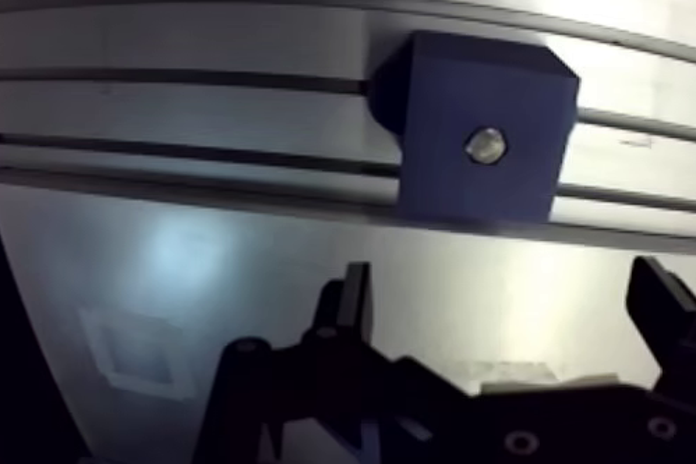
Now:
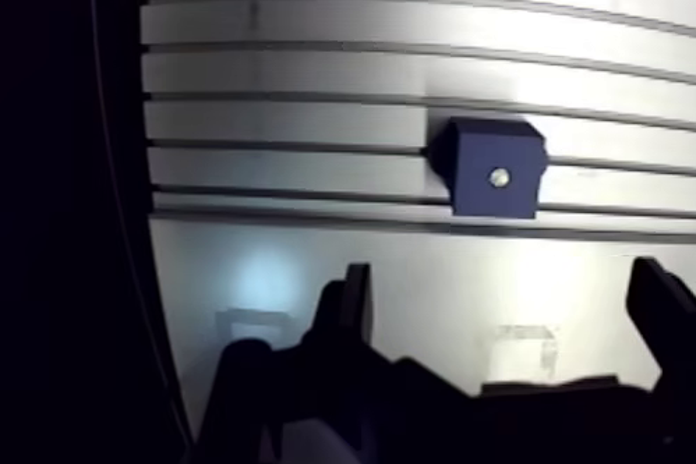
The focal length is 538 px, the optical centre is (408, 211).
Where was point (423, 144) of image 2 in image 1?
[361, 74]
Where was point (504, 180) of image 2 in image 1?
[495, 150]
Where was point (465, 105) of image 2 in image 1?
[433, 11]
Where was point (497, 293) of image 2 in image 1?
[476, 316]
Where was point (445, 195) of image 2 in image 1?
[394, 161]
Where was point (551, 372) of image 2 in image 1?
hidden
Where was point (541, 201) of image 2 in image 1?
[563, 181]
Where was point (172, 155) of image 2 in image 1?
[12, 91]
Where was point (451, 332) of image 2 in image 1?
hidden
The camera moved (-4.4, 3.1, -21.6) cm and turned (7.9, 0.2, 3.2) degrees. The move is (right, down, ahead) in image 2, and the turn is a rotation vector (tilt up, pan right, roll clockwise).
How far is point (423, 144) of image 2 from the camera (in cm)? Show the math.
Same point in image 1: (361, 74)
Lens distortion: small
Without the rotation = (361, 74) rotated by (-7.9, -0.2, -3.2) degrees = (355, 154)
Shift in x = 355 - 423 = -68 px
Pixels from centre = 355 - 408 = -53 px
Depth = (focal length × move right - pixels from centre × move ahead) / shift = (538 × (-4.4) - (-53) × (-21.6)) / (-68) = (-2367.2 - 1144.8) / (-68) = -3512 / (-68) = 51.6 cm
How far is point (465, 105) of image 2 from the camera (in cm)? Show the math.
Same point in image 1: (433, 11)
Lens distortion: too large to triangulate
Depth ≈ 50.4 cm
